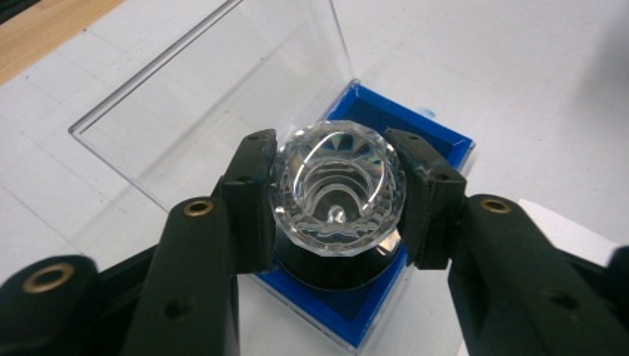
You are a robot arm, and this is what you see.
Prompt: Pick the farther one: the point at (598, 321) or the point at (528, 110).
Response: the point at (528, 110)

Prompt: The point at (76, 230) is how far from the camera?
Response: 185 millimeters

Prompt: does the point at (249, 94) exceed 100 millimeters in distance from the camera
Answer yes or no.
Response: yes

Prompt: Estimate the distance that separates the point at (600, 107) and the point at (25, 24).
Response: 475 millimeters

